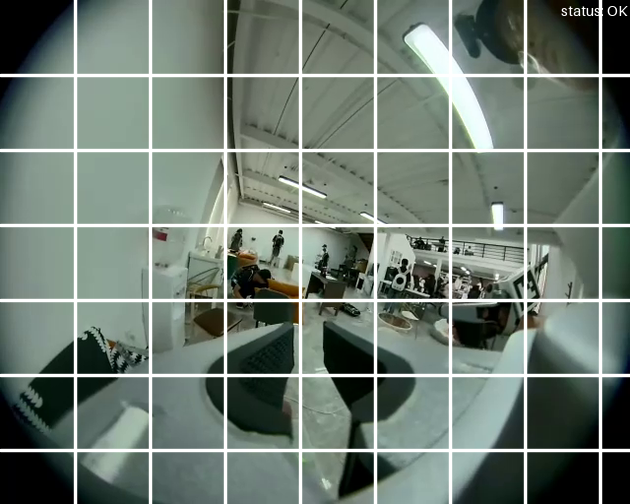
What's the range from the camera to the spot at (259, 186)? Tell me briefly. The depth at the spot at (259, 186) is 4.56 metres.
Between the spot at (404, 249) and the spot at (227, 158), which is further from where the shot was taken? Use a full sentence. Of the two, the spot at (227, 158) and the spot at (404, 249), the farther is the spot at (404, 249).
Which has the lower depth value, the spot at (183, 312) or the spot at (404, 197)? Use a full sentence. Between the spot at (183, 312) and the spot at (404, 197), the lens is nearest to the spot at (183, 312).
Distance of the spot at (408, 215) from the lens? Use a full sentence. The spot at (408, 215) lies at roughly 3.73 metres from the camera.
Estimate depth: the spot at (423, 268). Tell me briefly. The depth at the spot at (423, 268) is 4.38 metres.
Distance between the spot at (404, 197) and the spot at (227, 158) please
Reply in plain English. Straight-line distance, the spot at (404, 197) to the spot at (227, 158): 3.96 metres.
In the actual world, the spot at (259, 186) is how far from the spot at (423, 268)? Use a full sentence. The 3D distance between the spot at (259, 186) and the spot at (423, 268) comes to 6.15 metres.
